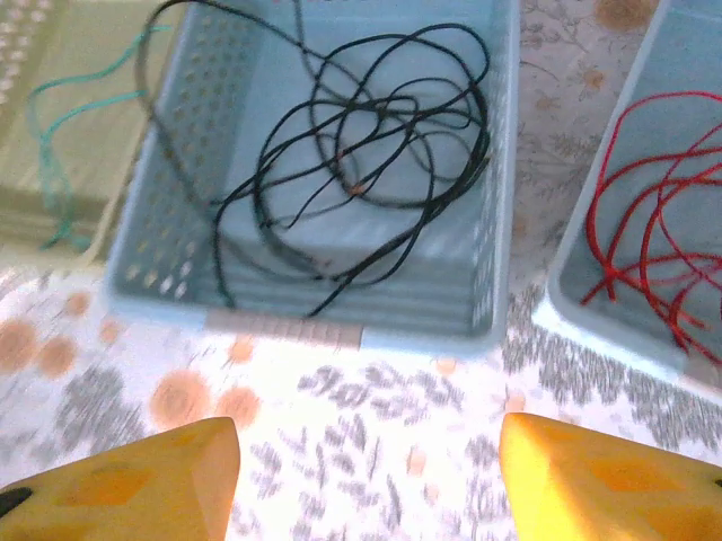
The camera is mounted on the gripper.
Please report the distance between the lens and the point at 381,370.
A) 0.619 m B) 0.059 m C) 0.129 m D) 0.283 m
D

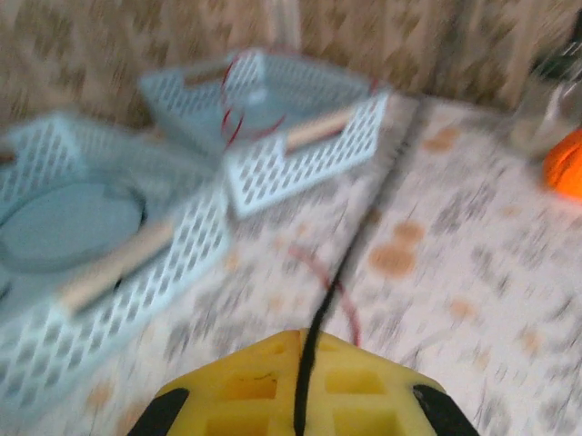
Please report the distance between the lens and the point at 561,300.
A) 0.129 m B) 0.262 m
B

